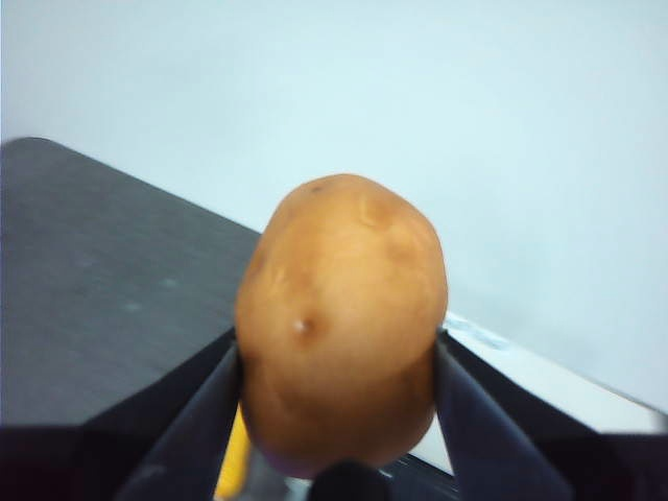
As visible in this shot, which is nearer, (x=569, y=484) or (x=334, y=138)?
(x=569, y=484)

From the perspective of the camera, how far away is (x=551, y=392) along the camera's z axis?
1.750 ft

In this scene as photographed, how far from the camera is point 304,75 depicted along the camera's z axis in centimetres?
70.5

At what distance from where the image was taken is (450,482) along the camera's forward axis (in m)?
0.443

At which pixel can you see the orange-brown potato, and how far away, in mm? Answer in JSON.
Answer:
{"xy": [339, 325], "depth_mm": 103}

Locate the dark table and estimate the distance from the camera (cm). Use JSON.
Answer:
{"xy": [95, 271], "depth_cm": 72.0}

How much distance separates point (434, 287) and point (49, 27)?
0.925 meters

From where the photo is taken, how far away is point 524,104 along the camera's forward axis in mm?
629

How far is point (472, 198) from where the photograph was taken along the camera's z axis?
728 millimetres

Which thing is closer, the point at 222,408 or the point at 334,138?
the point at 222,408

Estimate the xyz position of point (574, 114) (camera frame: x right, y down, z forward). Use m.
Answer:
(0.302, -0.175, 0.615)

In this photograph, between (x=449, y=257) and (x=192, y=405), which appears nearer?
(x=192, y=405)

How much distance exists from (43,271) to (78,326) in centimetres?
11.9

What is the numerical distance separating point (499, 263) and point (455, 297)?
10.8cm

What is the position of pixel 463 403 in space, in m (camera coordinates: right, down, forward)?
(0.027, 0.034, 0.105)

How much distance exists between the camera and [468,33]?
613mm

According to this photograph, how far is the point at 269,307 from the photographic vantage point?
10.9 cm

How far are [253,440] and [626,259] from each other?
73.2cm

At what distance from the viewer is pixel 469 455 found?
103 mm
